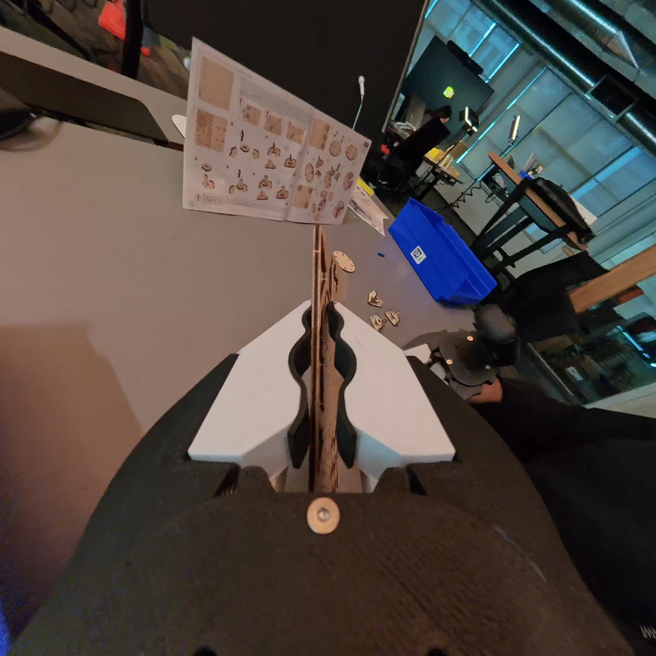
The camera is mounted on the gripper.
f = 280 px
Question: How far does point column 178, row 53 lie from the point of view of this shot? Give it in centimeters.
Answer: 242.3 cm

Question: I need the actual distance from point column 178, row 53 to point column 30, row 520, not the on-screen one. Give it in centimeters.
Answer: 358.5 cm

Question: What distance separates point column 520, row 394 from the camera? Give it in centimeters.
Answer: 39.0 cm

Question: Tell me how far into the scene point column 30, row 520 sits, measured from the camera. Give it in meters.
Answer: 0.151 m

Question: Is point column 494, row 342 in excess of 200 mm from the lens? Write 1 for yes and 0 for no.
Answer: 1

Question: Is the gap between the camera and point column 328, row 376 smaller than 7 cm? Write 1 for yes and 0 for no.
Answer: 0

